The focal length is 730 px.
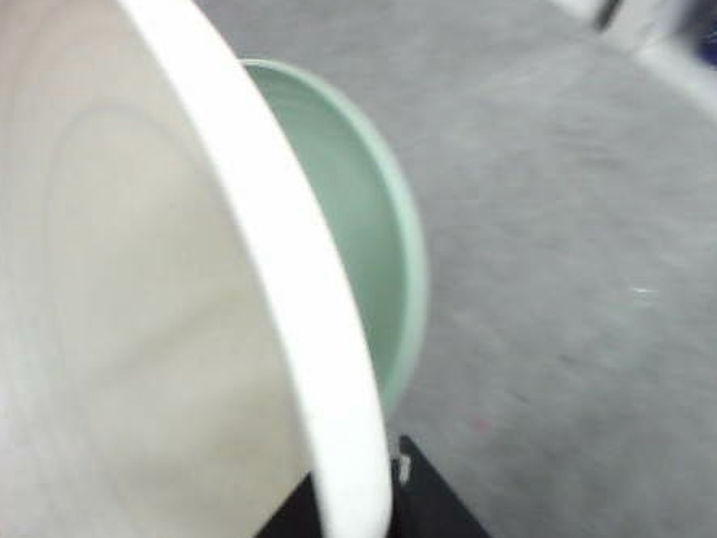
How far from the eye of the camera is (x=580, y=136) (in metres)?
0.675

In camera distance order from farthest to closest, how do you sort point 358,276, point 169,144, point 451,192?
point 451,192 → point 358,276 → point 169,144

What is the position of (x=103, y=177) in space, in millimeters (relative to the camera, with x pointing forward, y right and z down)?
(167, -57, -20)

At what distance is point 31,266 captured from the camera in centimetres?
20.9

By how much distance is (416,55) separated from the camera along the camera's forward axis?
27.51 inches

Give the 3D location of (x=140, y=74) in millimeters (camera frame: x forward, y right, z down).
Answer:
(140, -41, -36)

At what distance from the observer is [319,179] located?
1.155ft

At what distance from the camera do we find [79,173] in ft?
0.571

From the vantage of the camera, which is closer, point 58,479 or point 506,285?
point 58,479

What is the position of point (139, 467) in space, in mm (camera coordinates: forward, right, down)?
(196, -58, 53)

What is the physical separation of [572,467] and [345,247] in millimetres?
218

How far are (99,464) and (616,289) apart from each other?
1.457ft

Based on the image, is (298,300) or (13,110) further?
(13,110)

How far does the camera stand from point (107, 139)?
0.159 m

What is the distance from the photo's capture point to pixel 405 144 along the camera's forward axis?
2.011ft

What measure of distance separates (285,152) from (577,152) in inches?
24.13

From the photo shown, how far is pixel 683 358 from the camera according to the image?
528 mm

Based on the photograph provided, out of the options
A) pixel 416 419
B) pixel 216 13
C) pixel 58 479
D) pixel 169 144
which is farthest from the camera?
pixel 216 13

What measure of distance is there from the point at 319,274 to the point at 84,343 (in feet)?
0.454

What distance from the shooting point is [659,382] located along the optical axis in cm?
51.0

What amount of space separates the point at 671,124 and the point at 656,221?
0.150 m

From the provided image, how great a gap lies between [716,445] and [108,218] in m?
0.450

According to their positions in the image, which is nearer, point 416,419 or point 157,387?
point 157,387
